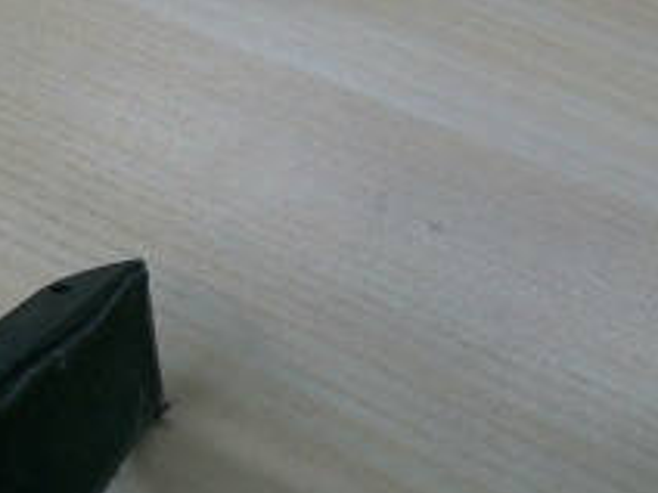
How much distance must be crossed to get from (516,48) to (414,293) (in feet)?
0.174

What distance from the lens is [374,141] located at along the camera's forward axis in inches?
4.60

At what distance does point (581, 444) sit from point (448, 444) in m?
0.019

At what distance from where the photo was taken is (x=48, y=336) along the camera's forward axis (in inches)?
2.73

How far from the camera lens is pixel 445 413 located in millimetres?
95

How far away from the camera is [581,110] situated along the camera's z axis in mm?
114

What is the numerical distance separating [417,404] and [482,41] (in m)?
0.069

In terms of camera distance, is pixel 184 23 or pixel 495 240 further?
pixel 184 23

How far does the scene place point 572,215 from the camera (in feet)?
0.347

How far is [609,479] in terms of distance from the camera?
0.088 meters

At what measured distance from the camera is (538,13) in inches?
4.94

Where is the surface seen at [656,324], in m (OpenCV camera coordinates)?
(0.049, 0.012, 0.096)

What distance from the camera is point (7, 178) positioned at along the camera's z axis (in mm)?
122

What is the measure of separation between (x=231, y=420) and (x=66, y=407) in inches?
1.26

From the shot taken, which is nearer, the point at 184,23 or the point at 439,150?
the point at 439,150

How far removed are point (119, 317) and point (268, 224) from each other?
38 mm

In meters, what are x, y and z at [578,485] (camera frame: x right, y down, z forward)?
(0.034, 0.033, 0.088)

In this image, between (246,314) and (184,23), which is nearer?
(246,314)

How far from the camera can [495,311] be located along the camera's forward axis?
100mm

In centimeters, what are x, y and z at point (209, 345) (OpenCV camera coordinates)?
(-1.7, 1.5, 10.4)

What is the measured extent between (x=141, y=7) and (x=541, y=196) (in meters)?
0.086
